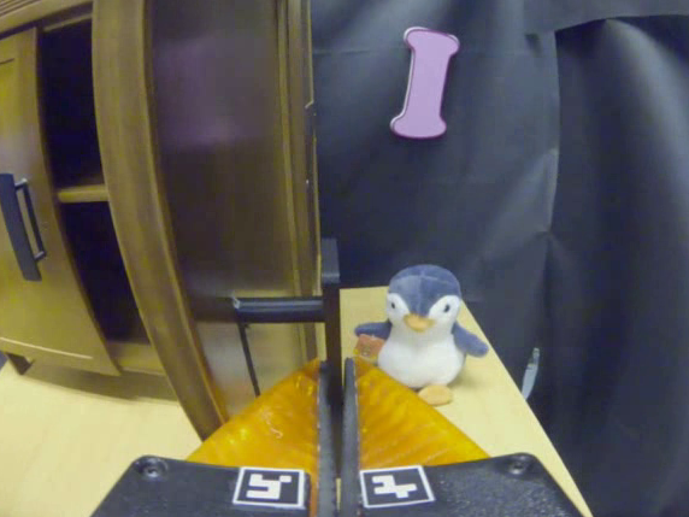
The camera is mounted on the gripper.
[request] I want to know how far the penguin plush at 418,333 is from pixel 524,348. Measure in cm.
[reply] 80.0 cm
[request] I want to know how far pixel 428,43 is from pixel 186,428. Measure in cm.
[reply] 101.1 cm
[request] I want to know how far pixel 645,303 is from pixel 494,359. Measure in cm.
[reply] 31.2 cm
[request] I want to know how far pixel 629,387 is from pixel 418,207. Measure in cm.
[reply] 71.4 cm
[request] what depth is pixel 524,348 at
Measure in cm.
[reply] 110.6 cm
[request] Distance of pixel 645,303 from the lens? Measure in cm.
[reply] 54.5 cm
